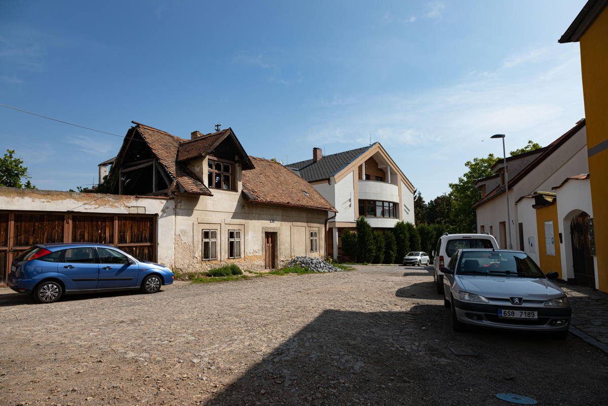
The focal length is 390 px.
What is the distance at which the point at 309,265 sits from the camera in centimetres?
2250

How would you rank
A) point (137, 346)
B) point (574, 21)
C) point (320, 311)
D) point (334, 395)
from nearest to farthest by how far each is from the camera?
1. point (334, 395)
2. point (137, 346)
3. point (320, 311)
4. point (574, 21)

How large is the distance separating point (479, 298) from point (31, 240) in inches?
533

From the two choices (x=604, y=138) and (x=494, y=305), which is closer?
(x=494, y=305)

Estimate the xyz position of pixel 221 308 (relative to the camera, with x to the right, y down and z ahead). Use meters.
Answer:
(-1.95, 2.49, 9.23)

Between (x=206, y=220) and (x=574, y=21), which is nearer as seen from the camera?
(x=574, y=21)

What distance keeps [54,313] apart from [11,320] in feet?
2.92

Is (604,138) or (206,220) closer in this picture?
(604,138)

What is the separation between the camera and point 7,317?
8.22 meters

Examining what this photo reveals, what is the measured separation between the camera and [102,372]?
15.7ft

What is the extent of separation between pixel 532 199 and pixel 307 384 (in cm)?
1527

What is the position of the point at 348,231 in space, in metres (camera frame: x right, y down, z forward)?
(3.88, 2.43, 33.84)

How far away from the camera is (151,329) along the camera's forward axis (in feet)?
23.1

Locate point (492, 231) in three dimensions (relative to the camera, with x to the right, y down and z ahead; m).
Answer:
(13.20, 1.97, 27.45)

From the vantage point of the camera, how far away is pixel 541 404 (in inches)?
158

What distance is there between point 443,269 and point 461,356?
8.67 ft

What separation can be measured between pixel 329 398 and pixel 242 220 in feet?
53.1

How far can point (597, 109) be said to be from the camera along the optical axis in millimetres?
10578

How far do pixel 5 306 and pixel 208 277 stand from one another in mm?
8164

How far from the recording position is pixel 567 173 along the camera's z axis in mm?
17734

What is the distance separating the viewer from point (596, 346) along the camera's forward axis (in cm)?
600

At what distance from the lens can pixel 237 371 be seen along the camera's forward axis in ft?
15.9

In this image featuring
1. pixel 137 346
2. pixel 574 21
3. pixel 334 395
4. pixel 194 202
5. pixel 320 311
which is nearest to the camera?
pixel 334 395
